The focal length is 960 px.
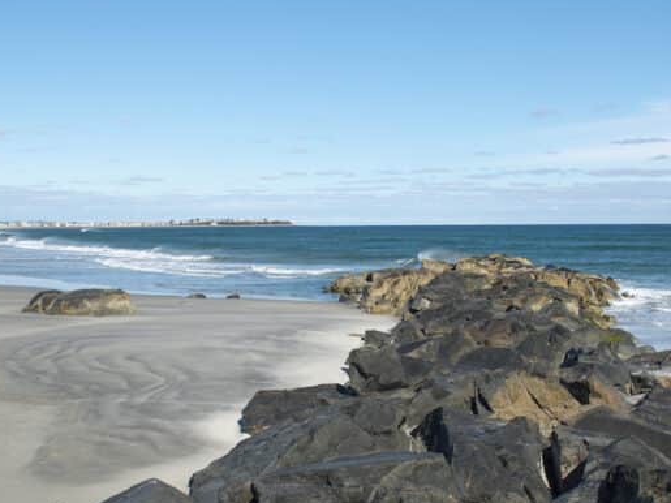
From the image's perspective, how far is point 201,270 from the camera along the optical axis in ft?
173

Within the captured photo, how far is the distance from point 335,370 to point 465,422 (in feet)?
24.2

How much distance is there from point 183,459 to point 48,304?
621 inches

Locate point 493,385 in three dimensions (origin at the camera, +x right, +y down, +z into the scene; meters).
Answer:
(1.74, 1.48, 10.52)

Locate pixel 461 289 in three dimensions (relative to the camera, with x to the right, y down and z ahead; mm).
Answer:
(3782, 1162, 28695)

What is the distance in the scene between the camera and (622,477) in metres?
5.84

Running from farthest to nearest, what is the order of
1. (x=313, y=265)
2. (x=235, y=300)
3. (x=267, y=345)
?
(x=313, y=265), (x=235, y=300), (x=267, y=345)

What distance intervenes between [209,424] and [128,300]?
14260 mm

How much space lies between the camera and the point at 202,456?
10200 mm

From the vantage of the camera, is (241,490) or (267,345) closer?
(241,490)

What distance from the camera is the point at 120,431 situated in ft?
36.7

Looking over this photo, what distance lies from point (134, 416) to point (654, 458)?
266 inches

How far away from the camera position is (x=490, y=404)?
10.3 m

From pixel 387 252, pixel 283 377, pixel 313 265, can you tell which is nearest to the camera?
pixel 283 377

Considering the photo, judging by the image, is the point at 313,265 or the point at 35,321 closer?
the point at 35,321

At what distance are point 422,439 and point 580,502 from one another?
2.69m

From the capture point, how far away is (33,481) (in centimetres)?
907

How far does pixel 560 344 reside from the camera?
48.5 feet

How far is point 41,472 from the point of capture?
938 centimetres

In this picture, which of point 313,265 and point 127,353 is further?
point 313,265

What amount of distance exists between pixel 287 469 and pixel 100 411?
6.33 meters

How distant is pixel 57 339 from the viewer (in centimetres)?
1917

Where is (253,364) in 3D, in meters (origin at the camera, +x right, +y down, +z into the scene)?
(-1.39, 1.92, 16.25)
